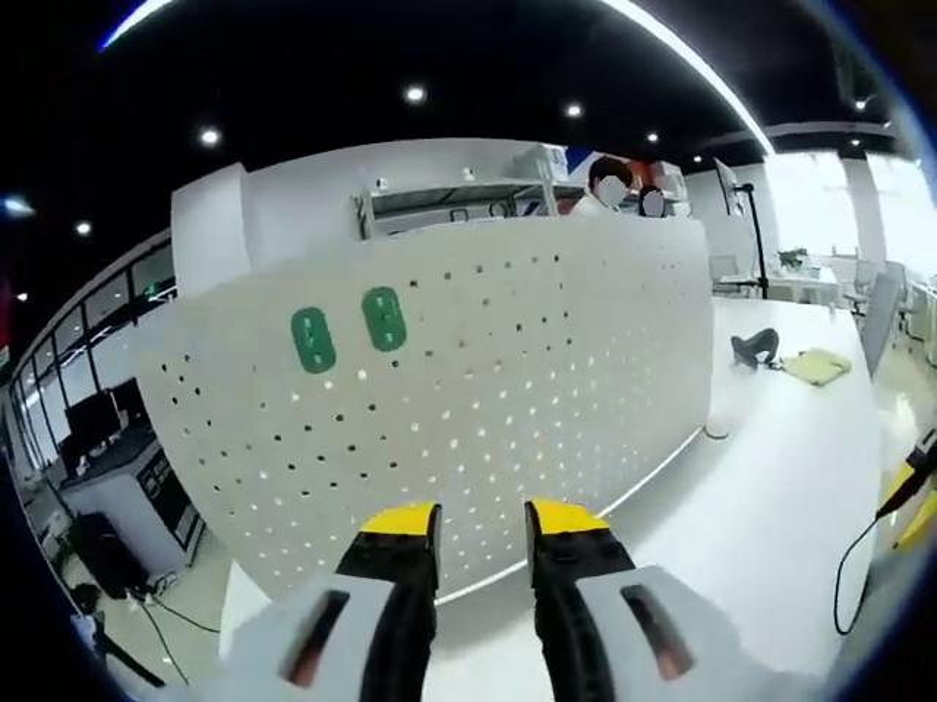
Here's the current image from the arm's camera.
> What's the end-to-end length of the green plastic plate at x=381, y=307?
4.4 centimeters.
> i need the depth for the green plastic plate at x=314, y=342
18.9 centimeters.
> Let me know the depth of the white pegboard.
24.4 centimeters.
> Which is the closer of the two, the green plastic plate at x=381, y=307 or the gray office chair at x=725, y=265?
The green plastic plate.
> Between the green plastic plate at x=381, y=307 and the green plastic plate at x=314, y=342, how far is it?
5.3 centimeters.
